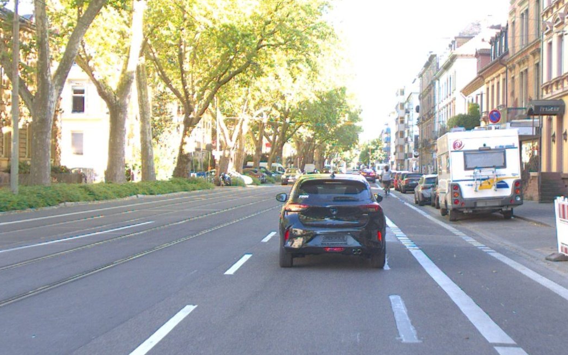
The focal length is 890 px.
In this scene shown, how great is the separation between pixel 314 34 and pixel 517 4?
13.6 meters

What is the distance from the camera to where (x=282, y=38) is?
57274 mm

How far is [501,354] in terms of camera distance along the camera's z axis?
739cm

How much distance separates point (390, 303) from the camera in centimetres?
1034

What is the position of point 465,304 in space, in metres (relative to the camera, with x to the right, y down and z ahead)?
(2.10, 1.41, 10.17)

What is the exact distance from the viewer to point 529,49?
48333 millimetres

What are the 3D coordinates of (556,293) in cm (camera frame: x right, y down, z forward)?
(359, 146, 1148)

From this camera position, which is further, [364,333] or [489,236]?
[489,236]

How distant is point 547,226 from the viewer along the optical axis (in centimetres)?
2439

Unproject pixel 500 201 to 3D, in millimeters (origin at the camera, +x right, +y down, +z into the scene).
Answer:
(6820, 723, 27504)

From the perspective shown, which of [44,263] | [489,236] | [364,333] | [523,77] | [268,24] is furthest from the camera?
[268,24]

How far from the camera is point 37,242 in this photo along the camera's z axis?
62.2ft

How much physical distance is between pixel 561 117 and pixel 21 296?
34.5m

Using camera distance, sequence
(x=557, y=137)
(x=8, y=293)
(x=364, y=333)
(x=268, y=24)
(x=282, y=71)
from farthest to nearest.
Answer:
(x=282, y=71), (x=268, y=24), (x=557, y=137), (x=8, y=293), (x=364, y=333)

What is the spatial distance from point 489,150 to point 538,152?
13.6 m

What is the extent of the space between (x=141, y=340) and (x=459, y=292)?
4.75 meters

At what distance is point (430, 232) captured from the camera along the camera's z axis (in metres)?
22.9

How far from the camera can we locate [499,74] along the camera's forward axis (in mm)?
58419

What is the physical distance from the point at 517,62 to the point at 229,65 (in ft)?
65.1

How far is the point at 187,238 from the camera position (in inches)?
785

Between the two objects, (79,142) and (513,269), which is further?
(79,142)

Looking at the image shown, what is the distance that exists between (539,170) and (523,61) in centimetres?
1169

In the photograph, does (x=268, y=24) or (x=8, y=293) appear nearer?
(x=8, y=293)
